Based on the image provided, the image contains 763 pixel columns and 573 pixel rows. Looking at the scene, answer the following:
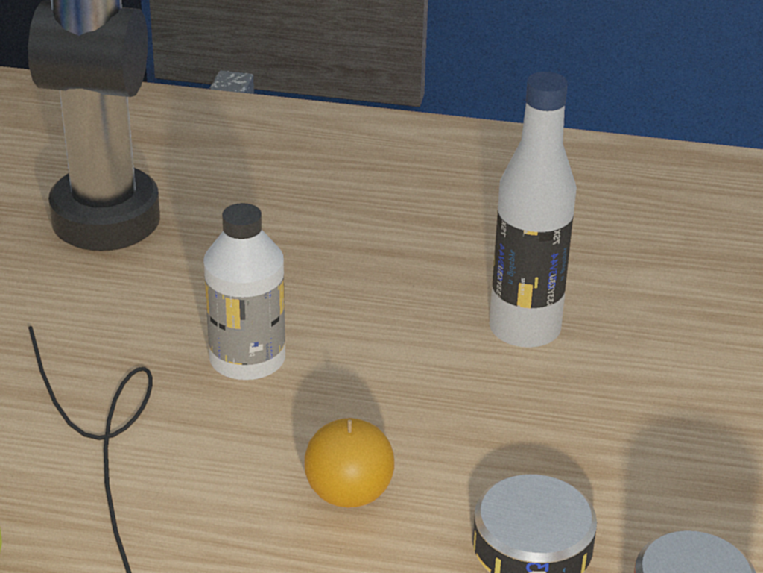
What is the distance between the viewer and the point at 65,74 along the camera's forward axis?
132.9 cm

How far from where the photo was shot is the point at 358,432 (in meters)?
1.150

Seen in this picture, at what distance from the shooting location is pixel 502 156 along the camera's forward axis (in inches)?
61.45

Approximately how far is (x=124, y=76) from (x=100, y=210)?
0.465ft

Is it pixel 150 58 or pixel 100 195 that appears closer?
pixel 100 195

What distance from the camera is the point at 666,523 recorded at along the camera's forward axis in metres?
1.168

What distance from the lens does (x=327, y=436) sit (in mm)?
1151

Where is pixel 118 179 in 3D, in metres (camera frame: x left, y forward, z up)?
(0.228, 1.405, 0.093)

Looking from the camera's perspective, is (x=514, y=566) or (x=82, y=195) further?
(x=82, y=195)

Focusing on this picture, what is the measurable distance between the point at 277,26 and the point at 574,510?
2094 millimetres

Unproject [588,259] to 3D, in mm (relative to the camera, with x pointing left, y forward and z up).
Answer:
(-182, 1427, 24)

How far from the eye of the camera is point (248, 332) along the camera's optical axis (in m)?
1.259

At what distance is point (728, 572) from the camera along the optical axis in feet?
3.217

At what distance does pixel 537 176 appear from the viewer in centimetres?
123.7

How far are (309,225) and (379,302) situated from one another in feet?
0.424

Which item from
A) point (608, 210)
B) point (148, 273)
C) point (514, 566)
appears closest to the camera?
point (514, 566)

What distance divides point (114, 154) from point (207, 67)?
181.3 cm
